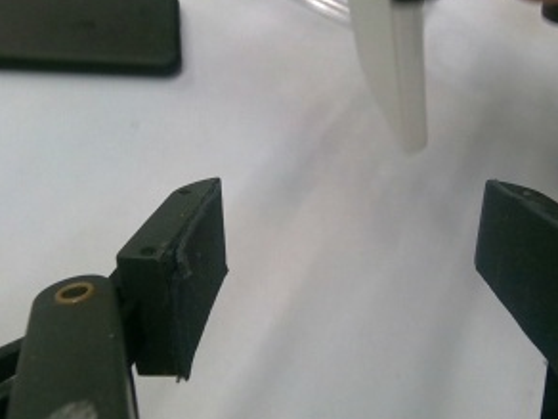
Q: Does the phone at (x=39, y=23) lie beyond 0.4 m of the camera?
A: No.
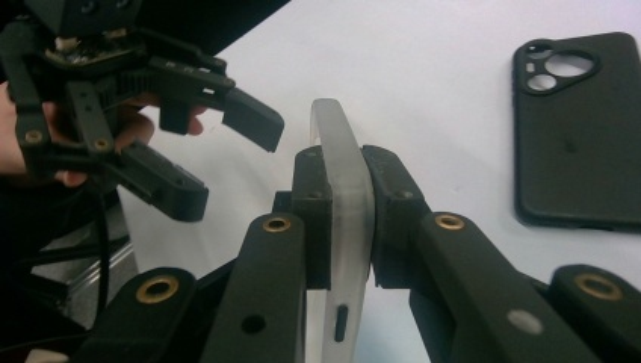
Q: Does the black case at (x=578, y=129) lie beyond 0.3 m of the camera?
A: No.
